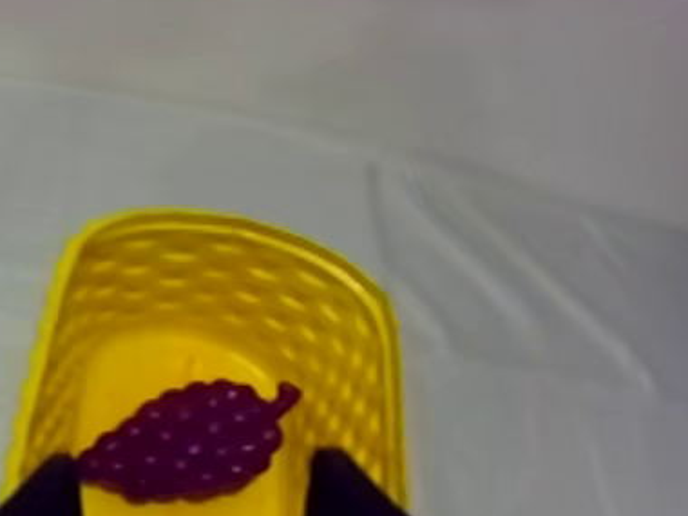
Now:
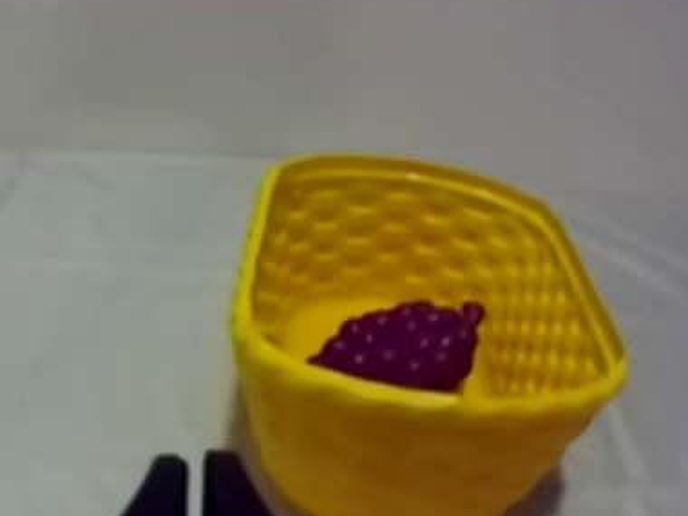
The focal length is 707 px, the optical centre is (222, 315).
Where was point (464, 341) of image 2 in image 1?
[268, 442]
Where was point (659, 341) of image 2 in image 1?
[492, 387]
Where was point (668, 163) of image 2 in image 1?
[563, 144]
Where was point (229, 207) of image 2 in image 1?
[51, 161]
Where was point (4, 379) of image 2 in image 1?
out of view
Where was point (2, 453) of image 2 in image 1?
out of view
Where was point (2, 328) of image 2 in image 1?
out of view
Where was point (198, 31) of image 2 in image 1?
out of view
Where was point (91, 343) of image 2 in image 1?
out of view
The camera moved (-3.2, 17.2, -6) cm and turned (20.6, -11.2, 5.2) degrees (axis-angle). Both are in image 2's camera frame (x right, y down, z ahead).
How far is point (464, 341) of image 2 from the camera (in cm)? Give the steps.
Match in image 1: (268, 442)
Lens distortion: too large to triangulate
Estimated depth: about 37.5 cm
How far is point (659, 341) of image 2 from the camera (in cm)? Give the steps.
Match in image 1: (492, 387)
Lens distortion: too large to triangulate
Estimated depth: about 45.5 cm
